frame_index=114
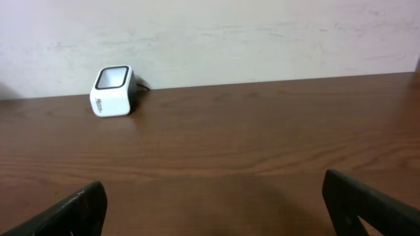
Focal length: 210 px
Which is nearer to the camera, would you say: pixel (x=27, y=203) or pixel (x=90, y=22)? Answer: pixel (x=27, y=203)
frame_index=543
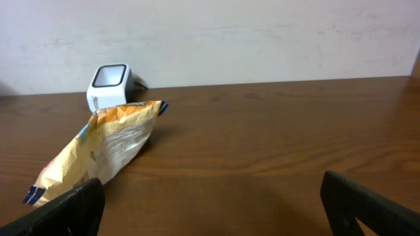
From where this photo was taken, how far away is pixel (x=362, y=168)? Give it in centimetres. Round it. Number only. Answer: 32
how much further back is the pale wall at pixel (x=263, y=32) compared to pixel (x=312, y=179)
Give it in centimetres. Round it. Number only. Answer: 23
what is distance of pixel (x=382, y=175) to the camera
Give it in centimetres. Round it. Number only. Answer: 30
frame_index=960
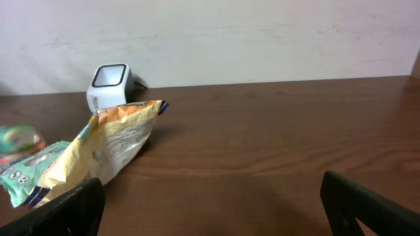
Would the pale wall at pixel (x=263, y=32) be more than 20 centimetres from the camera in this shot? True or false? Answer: True
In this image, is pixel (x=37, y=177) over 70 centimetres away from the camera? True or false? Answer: False
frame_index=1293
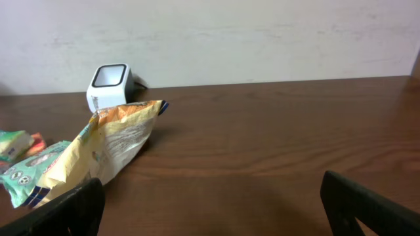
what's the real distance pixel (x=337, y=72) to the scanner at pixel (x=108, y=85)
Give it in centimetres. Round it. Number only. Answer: 60
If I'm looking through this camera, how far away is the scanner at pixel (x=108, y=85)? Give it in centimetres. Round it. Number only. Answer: 48
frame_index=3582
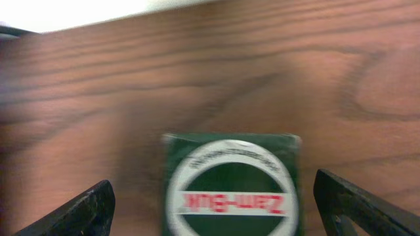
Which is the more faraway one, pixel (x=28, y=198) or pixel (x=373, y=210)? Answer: pixel (x=28, y=198)
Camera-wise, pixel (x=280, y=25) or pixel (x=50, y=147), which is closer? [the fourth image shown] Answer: pixel (x=50, y=147)
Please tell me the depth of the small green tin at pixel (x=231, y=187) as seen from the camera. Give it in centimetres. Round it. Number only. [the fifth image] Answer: 9
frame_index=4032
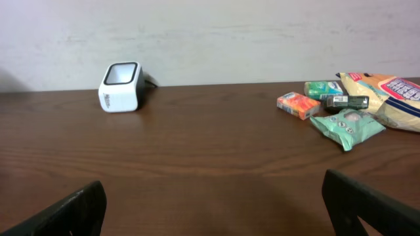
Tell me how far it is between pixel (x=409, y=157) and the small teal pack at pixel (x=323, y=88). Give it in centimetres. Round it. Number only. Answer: 20
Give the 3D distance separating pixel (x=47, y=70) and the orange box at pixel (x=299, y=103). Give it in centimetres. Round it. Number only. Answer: 69
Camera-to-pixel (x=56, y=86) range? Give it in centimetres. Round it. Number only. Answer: 65
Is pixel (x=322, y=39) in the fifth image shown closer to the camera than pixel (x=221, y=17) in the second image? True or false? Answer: True
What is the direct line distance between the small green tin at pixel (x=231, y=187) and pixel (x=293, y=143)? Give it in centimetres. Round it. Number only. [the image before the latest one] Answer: 4
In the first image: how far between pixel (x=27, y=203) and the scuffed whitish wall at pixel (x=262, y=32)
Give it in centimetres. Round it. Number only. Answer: 57
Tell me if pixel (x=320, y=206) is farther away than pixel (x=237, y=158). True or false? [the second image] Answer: False
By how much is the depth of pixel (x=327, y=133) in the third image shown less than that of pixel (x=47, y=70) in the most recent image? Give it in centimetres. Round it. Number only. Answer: 23
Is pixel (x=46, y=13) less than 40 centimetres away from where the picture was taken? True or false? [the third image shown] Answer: False
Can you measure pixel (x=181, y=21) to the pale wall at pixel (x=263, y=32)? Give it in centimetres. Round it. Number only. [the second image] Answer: 21
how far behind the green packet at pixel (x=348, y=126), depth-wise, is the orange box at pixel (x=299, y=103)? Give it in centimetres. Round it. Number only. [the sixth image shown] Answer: 8
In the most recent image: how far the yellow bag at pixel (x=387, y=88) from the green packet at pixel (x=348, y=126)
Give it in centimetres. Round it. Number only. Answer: 16
